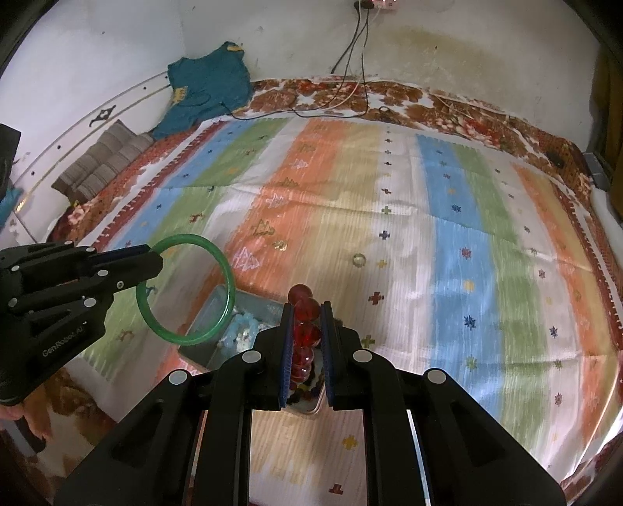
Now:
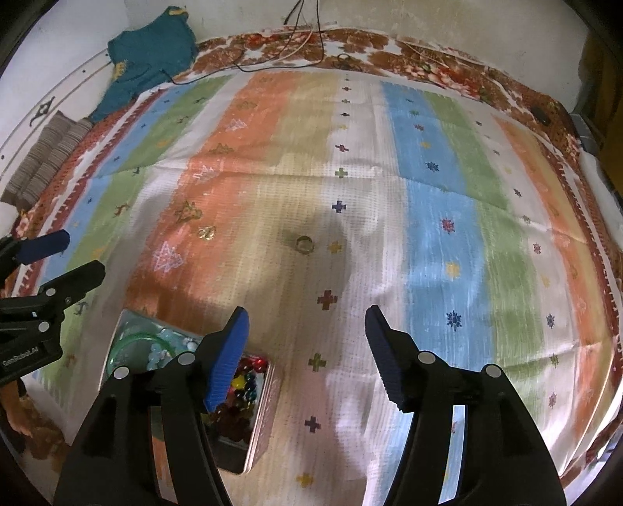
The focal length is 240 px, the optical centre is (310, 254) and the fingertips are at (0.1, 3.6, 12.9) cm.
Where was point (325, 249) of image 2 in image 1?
[374, 264]
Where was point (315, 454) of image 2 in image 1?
[361, 417]
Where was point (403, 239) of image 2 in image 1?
[432, 261]
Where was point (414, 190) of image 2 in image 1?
[441, 225]
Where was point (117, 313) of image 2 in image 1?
[193, 298]
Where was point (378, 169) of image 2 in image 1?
[414, 209]
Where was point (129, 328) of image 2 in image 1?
[205, 311]
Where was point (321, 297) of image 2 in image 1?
[372, 297]
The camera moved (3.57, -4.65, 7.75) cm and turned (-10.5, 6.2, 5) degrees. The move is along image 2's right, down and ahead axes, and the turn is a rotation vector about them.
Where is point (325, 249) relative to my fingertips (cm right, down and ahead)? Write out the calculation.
Same point in image 1: (374, 264)
Lens distortion: small
With the camera's turn undone = (374, 264) rotated by (10.5, -6.2, -5) degrees = (346, 216)
Shift in y = 216 - 249 = -33 px
Pixels from centre = 216 - 254 = -38 px
Depth = (focal length * move down - pixels from centre * move ahead) / shift = (240 * (-4.65) - (-38) * 7.75) / (-33) = (-1116 - (-294.5)) / (-33) = -821.5 / (-33) = 24.9 cm
Right of the camera = (x - centre x) * depth / focal length = (325 - 310) * 24.9 / 240 = 1.6 cm
Down from the camera = (y - centre y) * depth / focal length = (249 - 254) * 24.9 / 240 = -0.5 cm
Offset = (right, down, depth) - fingertips = (1.6, -0.5, 24.9) - (0.1, 3.6, 12.9) = (1.5, -4.1, 12.0) cm
Would the fingertips close on that exact spot? no
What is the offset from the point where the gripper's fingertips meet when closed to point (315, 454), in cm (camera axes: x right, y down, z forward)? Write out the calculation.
Same point in image 1: (361, 417)
Lens distortion: too large to triangulate
Estimated depth ≈ 14.9 cm
Right of the camera ≈ 0.4 cm
Down from the camera ≈ 16.8 cm
Offset = (right, down, depth) - fingertips = (0.4, 16.8, 14.9) - (0.1, 3.6, 12.9) = (0.3, 13.2, 2.0) cm
Would the fingertips close on that exact spot? no
